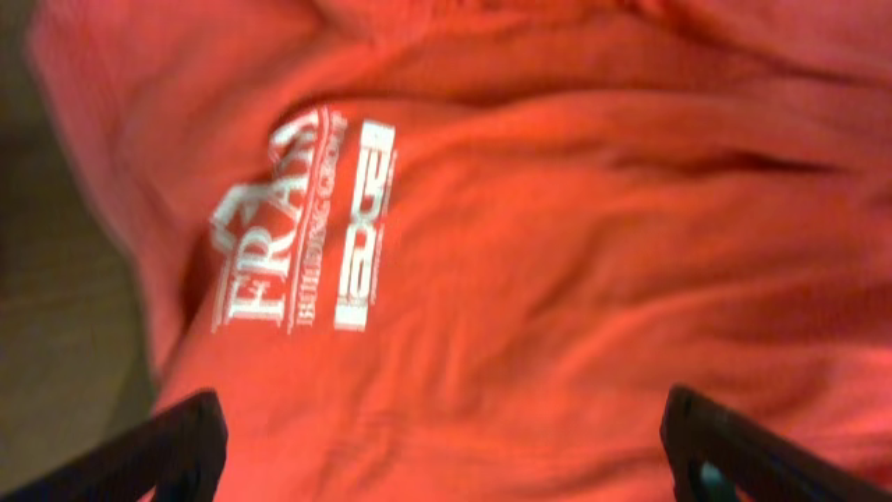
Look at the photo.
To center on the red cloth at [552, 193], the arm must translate right.
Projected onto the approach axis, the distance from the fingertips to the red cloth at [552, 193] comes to 15.1cm.
